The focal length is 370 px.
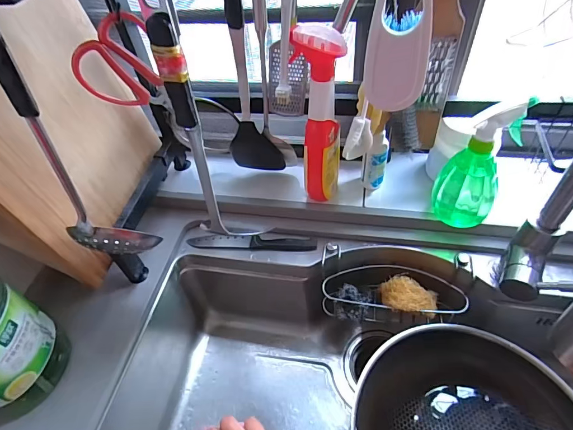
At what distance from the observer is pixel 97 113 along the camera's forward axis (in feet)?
1.818

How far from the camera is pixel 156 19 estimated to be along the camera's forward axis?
0.885 feet

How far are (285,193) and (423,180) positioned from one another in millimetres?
253

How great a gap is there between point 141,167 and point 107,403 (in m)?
0.366

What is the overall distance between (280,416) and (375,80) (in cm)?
59.0

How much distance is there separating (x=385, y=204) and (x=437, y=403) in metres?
0.333

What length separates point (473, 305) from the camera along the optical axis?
0.591 m

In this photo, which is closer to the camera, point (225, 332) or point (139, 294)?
point (139, 294)

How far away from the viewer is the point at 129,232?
0.458 meters

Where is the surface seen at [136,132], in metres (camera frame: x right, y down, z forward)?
(-0.262, -0.144, 0.640)

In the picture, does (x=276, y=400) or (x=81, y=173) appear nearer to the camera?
(x=81, y=173)

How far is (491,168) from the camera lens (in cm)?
51.5

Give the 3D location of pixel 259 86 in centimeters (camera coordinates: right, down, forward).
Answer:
(-4.2, -19.7, 56.4)

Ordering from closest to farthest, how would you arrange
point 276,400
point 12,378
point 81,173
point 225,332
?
point 12,378, point 81,173, point 276,400, point 225,332

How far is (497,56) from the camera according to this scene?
0.560m

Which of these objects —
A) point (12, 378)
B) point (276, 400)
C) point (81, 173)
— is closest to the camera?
point (12, 378)

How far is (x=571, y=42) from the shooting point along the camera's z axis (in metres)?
0.478

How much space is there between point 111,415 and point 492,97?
0.743 metres

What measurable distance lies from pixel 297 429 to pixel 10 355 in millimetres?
443

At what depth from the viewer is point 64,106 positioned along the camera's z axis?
19.52 inches

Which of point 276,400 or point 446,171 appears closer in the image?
point 446,171

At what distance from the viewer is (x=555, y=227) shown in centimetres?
46.1

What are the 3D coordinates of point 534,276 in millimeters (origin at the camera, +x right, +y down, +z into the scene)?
(320, 79, 475)
